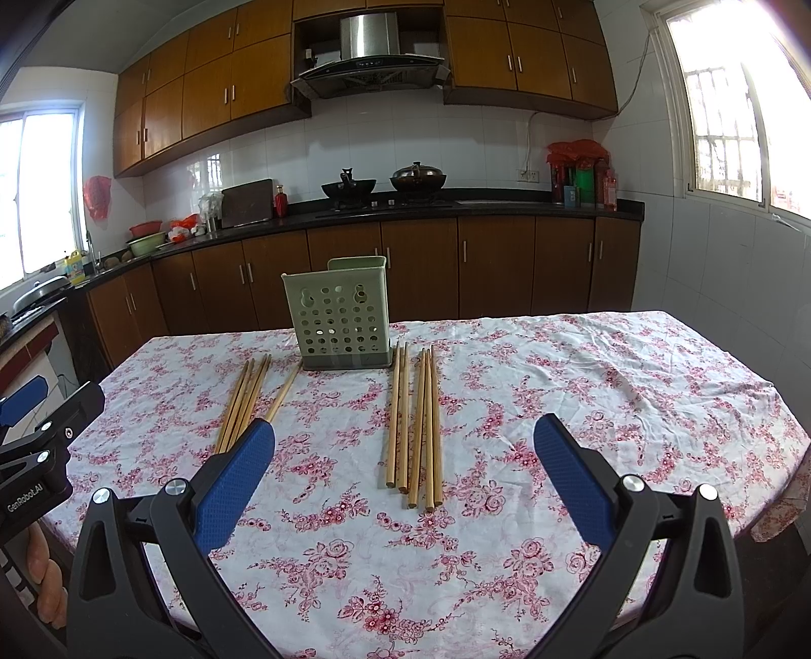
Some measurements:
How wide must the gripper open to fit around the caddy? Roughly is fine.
125 mm
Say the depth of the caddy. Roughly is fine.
382 mm
